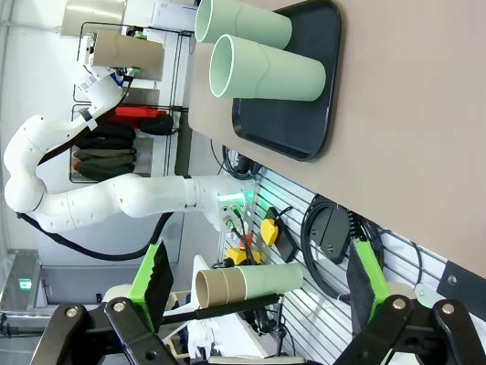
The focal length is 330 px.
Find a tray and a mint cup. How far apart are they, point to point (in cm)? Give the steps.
Tray: pixel (290, 128), depth ≈ 56.9 cm
Mint cup: pixel (248, 69), depth ≈ 41.5 cm
Gap in the image plane ≈ 9.7 cm
Depth gap = 56.9 − 41.5 = 15.4 cm
Straight-line distance = √(gap in the image plane² + depth gap²) = √(9.7² + 15.4²) = 18.2 cm
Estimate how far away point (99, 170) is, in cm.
387.2
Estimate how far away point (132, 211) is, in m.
0.866
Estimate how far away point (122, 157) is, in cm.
393.1
